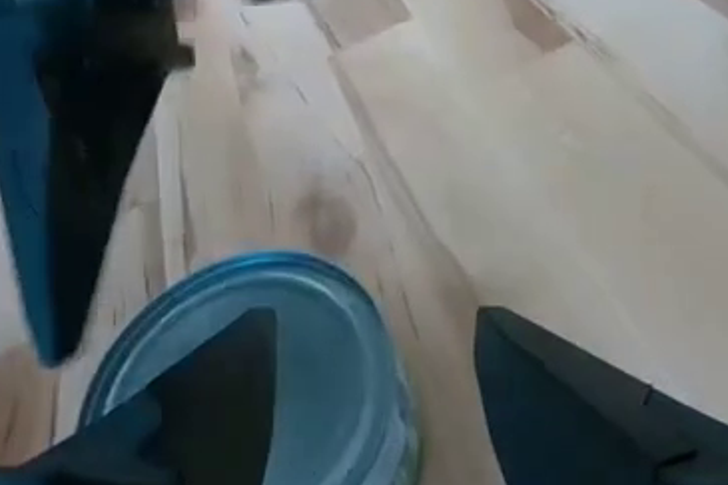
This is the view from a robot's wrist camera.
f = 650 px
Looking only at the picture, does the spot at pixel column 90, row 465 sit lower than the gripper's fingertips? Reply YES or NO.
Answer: YES.
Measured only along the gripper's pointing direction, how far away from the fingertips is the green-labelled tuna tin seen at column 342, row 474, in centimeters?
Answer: Roughly 2.2 centimeters.
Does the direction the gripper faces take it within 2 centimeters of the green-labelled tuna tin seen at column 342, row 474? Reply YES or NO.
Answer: NO
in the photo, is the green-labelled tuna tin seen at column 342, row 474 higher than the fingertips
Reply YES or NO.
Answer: NO.
